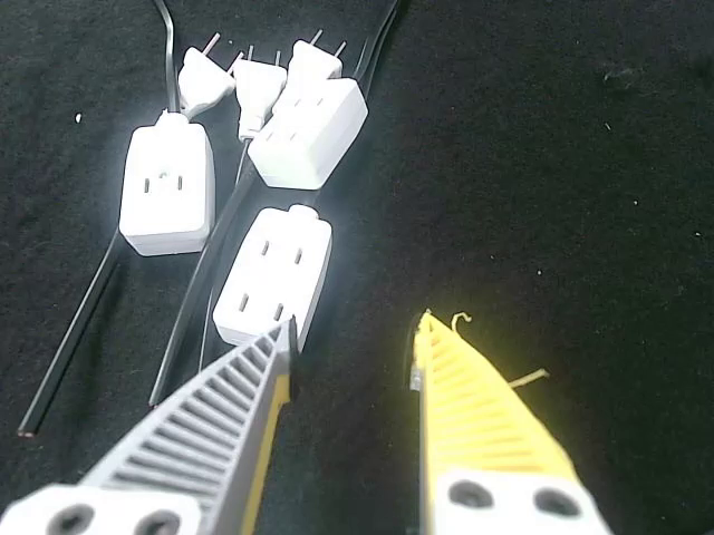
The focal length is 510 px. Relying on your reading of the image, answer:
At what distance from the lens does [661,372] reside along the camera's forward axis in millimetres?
182

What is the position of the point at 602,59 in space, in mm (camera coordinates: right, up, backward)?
(133, 103, -262)

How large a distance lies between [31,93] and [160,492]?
223mm

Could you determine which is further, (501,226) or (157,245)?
(501,226)

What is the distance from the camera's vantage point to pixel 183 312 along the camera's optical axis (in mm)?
178

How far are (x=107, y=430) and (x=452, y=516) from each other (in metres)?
0.13

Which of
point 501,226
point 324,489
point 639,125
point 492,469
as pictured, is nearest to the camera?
point 492,469

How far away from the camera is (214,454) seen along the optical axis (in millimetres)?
89

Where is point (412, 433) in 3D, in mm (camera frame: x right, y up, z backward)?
(22, -57, -167)

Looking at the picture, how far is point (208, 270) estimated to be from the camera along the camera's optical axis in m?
0.19

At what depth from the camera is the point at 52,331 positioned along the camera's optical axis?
17.8 centimetres

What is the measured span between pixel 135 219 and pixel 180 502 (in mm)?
126

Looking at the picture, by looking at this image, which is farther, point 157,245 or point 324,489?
point 157,245

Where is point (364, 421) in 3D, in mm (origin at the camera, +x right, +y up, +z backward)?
(7, -54, -169)

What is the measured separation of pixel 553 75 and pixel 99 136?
0.22 m

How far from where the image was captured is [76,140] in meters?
0.22

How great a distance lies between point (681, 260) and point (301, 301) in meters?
0.16

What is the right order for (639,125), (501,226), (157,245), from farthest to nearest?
1. (639,125)
2. (501,226)
3. (157,245)

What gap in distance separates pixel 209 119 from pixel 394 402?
14.6cm

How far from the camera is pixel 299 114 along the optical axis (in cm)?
19.7

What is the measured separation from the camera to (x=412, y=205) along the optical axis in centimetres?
21.2

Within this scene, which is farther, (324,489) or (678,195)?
(678,195)

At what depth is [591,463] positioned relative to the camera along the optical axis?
166 mm
